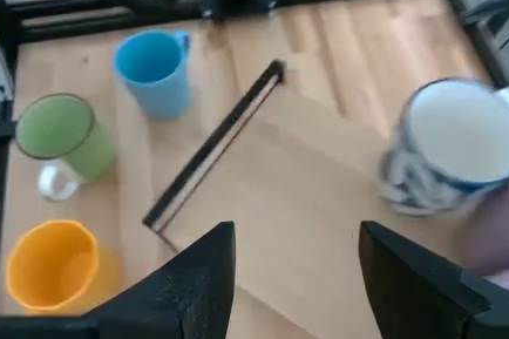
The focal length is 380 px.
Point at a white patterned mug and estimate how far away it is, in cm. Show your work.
Pixel: (460, 149)
Endpoints: (455, 79), (455, 208)
Span in pixels = 208 - 79 = 129 px
True span: about 9.4 cm
Distance = focal length * true span / span in pixels = 380 * 9.4 / 129 = 27.7 cm
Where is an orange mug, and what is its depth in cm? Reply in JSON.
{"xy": [63, 269], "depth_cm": 44.1}
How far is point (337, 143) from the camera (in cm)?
37.7
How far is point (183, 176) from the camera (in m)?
0.319
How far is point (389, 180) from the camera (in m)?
0.309
